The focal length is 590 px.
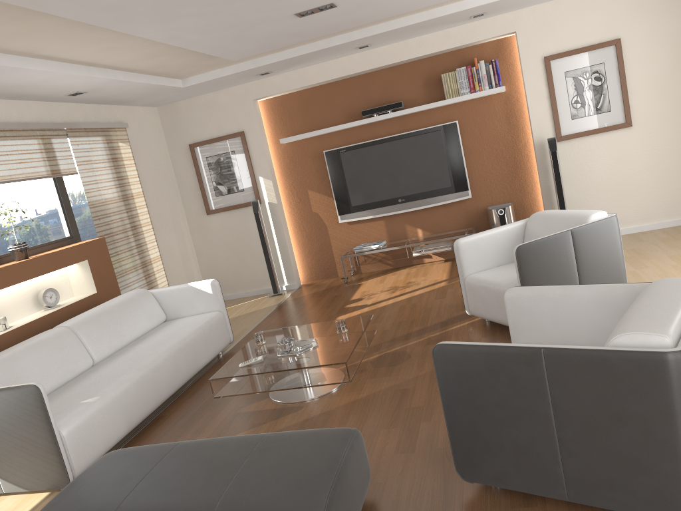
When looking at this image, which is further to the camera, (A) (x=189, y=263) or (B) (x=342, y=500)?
(A) (x=189, y=263)

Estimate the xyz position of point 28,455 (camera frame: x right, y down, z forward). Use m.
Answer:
(-1.68, 1.08, 3.19)

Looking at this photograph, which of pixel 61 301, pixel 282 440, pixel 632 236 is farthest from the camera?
pixel 632 236

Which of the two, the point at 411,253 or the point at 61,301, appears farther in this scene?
the point at 411,253

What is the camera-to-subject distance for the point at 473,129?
262 inches

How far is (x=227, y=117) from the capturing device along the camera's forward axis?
7019 millimetres

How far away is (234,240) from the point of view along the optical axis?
7.34m

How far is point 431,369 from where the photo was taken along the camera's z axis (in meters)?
3.83

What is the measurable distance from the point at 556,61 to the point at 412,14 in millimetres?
1663

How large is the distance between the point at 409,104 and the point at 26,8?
4.37 metres

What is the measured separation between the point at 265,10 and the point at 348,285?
3.52m

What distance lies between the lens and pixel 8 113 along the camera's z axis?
4912 mm

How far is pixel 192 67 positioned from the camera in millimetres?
5712

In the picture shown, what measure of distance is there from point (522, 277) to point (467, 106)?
11.0ft

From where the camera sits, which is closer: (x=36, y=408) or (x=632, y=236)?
(x=36, y=408)

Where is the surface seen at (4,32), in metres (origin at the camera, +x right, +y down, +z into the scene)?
(-1.98, -1.32, 3.48)

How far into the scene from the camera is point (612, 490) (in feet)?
6.74

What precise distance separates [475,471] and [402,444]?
0.62 m

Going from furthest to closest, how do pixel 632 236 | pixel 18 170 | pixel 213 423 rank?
1. pixel 632 236
2. pixel 18 170
3. pixel 213 423

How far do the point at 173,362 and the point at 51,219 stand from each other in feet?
7.30

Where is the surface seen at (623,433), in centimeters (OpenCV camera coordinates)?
(95, 60, 197)

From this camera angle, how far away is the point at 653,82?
5929mm

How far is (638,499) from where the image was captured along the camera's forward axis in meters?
2.01
